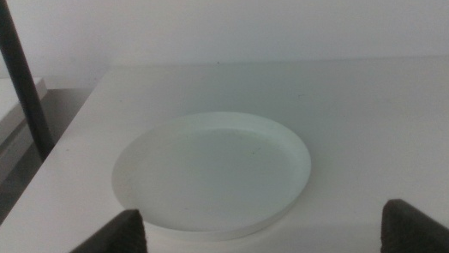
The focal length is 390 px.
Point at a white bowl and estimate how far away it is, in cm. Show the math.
Location: (212, 171)
Endpoints: (121, 153), (303, 190)
Apparent size = sqrt((303 - 121)^2 + (190 - 153)^2) = 186 px
Actual size ≈ 18.1 cm
Depth = focal length * actual size / apparent size = 390 * 18.1 / 186 = 38.0 cm
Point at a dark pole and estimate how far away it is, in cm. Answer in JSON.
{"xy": [17, 64], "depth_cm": 40.2}
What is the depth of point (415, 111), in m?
0.477
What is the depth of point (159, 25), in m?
0.581
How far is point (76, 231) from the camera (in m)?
0.319
